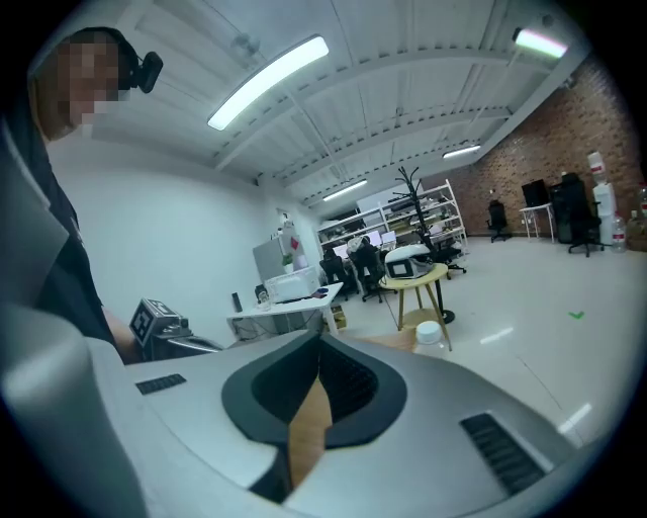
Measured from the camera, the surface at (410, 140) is 2574 mm away.
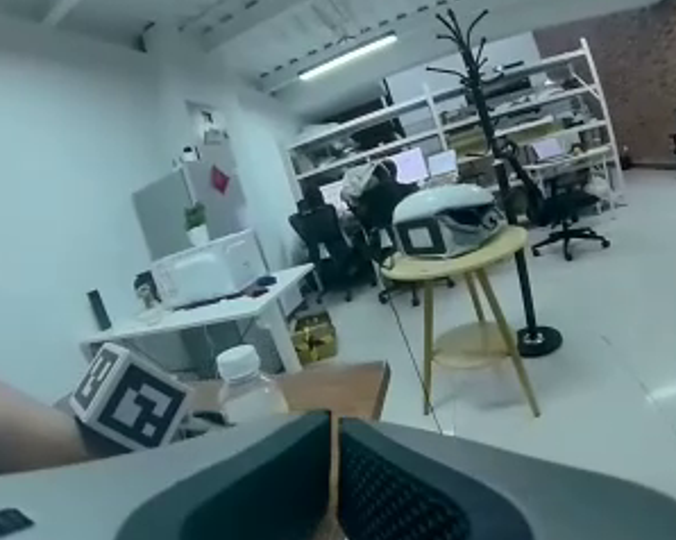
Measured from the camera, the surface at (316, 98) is 4513 mm away.
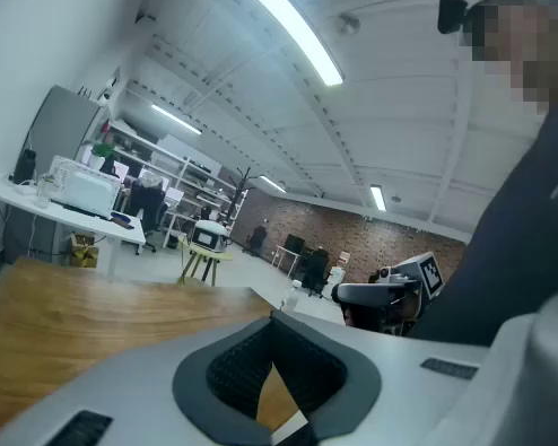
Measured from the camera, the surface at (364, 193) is 4162 mm away.
